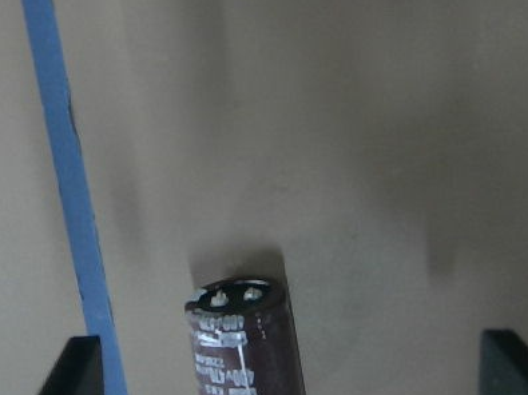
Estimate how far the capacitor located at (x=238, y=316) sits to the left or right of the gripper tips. 0.012 m left
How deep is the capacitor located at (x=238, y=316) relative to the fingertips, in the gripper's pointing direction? about 0.008 m
